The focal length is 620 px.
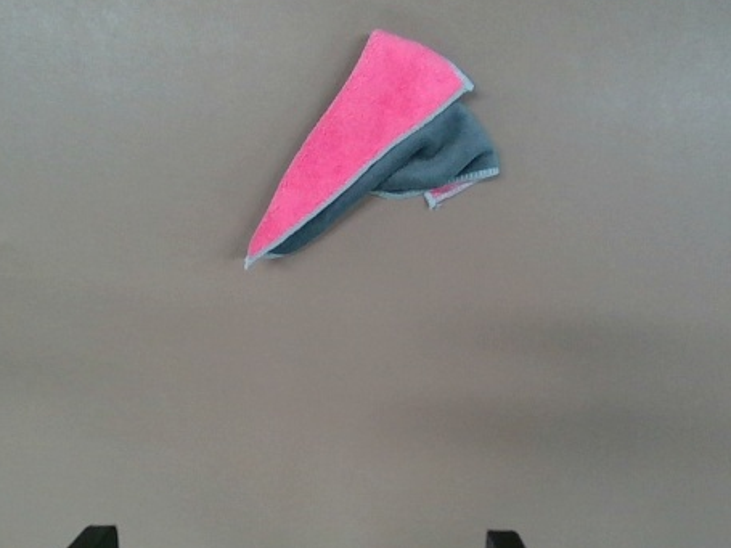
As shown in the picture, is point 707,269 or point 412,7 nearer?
point 412,7

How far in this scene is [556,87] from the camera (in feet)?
1.784

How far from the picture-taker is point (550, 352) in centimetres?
59.1

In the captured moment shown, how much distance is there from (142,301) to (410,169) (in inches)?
10.79

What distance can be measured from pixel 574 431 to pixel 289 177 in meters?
0.367

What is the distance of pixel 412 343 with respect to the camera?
58.7 centimetres

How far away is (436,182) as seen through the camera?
1.767 ft

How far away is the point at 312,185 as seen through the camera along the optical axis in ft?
1.744

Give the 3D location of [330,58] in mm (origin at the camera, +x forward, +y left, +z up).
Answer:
(537, 30, 181)

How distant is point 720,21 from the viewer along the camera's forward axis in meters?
0.535

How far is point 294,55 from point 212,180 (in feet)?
0.420

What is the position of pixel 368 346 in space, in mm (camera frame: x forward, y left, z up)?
(588, -3, -69)

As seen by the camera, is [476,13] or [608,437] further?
[608,437]

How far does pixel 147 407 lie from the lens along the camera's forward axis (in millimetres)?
595

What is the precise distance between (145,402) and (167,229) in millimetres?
173

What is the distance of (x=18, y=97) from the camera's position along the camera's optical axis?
0.536m

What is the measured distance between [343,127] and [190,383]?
0.918 ft

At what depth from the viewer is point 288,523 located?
624 millimetres

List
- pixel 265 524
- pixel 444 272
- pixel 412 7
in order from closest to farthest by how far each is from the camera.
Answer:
pixel 412 7
pixel 444 272
pixel 265 524

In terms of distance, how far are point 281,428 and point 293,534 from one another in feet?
0.397

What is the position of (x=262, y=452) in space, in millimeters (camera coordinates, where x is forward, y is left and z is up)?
(607, 103, -178)

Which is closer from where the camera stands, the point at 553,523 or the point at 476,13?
the point at 476,13

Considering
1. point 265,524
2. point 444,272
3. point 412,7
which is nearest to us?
point 412,7
